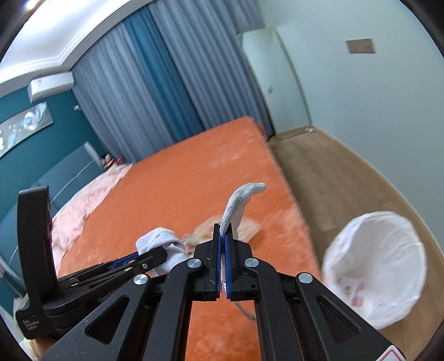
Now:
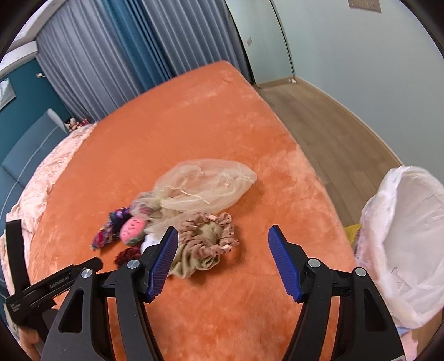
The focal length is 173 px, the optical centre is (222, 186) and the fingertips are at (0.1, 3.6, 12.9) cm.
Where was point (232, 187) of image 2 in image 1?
[244, 234]
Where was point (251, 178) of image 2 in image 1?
[257, 228]
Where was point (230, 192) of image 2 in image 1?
[242, 237]
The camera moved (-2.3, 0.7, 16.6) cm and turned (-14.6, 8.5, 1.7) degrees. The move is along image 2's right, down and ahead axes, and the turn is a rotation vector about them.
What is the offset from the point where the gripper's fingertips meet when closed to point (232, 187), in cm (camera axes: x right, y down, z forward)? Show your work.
In image 1: (244, 234)
Lens distortion: small
Without the rotation = (244, 234) rotated by (14.6, -8.5, -1.7) degrees = (218, 188)
Parallax in x = 218 - 232 = -14 px
Pixels from centre = 218 - 222 = -4 px
Depth = (focal length * move right - pixels from centre * move ahead) / parallax = (173 * (-2.3) - (-4) * 16.6) / (-14) = (-397.9 - (-66.4)) / (-14) = -331.5 / (-14) = 23.7 cm
Right of the camera = (x - centre x) * depth / focal length = (232 - 222) * 23.7 / 173 = 1.4 cm
Down from the camera = (y - centre y) * depth / focal length = (187 - 186) * 23.7 / 173 = 0.1 cm
Offset = (right, down, depth) - fingertips = (1.4, 0.1, 23.7) - (0.1, 3.6, 12.9) = (1.3, -3.5, 10.8) cm
Is that point where the fingertips would close? no
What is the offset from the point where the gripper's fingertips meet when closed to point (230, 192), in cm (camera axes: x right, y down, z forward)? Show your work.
In image 1: (242, 237)
Lens distortion: small
Without the rotation = (242, 237) rotated by (14.6, -8.5, -1.7) degrees = (217, 191)
Parallax in x = 217 - 230 = -13 px
Pixels from centre = 217 - 222 = -5 px
Depth = (focal length * move right - pixels from centre * move ahead) / parallax = (173 * (-2.3) - (-5) * 16.6) / (-13) = (-397.9 - (-83)) / (-13) = -314.9 / (-13) = 24.2 cm
Right of the camera = (x - centre x) * depth / focal length = (230 - 222) * 24.2 / 173 = 1.1 cm
Down from the camera = (y - centre y) * depth / focal length = (192 - 186) * 24.2 / 173 = 0.8 cm
Offset = (right, down, depth) - fingertips = (1.1, 0.8, 24.2) - (0.1, 3.6, 12.9) = (1.0, -2.8, 11.3) cm
Is that point where the fingertips would close? no
